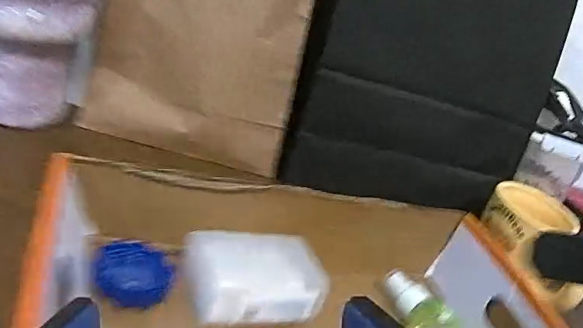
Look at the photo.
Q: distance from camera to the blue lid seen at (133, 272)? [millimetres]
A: 365
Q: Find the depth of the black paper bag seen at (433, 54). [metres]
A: 0.524
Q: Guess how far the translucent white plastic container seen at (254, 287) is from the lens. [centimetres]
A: 35.9
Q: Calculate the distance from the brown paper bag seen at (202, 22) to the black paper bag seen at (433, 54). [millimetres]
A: 228
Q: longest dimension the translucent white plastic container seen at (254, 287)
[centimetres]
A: 9.8
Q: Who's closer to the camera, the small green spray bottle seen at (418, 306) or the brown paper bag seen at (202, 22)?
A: small green spray bottle
